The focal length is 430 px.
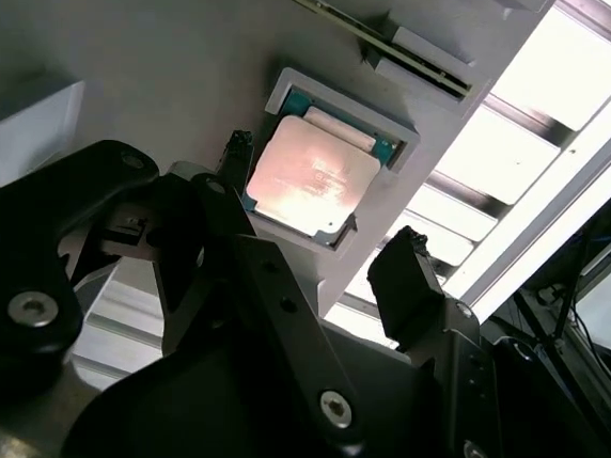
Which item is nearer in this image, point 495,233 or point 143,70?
point 143,70

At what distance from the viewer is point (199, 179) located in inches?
4.41

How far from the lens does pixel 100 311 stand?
23.3cm

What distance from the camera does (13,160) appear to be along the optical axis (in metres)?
0.136

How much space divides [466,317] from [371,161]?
0.070 metres

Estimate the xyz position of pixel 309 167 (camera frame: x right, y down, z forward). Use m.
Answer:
(0.001, -0.024, 0.163)

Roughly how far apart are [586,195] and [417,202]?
76mm

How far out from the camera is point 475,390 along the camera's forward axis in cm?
8.5

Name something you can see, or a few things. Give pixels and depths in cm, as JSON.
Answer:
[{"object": "cpu", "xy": [311, 178], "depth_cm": 16.5}, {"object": "long green memory stick", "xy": [375, 35], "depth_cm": 13.5}]

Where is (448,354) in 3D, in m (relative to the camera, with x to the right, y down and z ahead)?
(0.031, 0.027, 0.093)

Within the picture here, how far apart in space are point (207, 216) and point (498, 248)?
16.3 centimetres

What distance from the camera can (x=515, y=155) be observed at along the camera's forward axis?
18.5cm

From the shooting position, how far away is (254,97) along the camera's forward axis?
0.164 metres

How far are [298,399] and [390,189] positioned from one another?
0.134 m

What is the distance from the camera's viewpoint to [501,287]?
22.4cm

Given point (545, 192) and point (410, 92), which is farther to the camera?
point (545, 192)

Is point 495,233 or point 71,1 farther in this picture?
point 495,233

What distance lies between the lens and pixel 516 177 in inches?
7.51
